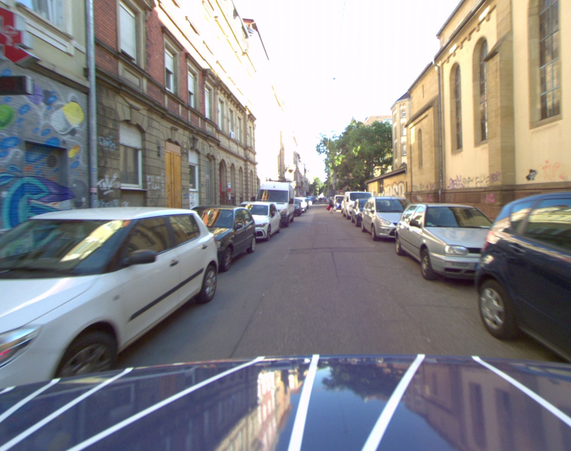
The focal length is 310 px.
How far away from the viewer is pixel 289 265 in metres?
8.01

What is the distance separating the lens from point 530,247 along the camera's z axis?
9.25ft

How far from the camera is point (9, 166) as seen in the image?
6235mm

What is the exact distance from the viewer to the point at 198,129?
14.8 m

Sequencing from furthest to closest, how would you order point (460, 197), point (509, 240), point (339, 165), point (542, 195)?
1. point (339, 165)
2. point (460, 197)
3. point (542, 195)
4. point (509, 240)

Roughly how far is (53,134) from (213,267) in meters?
5.07

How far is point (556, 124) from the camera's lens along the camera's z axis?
7832 mm

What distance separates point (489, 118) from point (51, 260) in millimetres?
12621

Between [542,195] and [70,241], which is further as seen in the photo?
[542,195]

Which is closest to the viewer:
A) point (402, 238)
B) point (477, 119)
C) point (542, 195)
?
point (402, 238)

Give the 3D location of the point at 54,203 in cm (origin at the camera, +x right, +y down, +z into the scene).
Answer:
(-508, -52, 748)

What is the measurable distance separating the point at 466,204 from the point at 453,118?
4.59 m

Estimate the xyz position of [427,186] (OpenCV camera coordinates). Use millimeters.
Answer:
(8487, -2317, 17534)

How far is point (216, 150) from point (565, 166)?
1527cm

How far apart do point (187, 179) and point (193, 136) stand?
7.13 ft

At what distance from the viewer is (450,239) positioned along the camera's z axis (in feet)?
18.0

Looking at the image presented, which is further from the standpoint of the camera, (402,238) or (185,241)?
(402,238)

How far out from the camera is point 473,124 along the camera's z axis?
12.5m

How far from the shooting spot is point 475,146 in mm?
12415

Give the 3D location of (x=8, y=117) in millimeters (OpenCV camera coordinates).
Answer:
(-5104, -2026, 6202)

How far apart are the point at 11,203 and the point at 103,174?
2430 millimetres

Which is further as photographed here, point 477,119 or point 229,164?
point 229,164

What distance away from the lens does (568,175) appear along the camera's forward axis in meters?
7.56
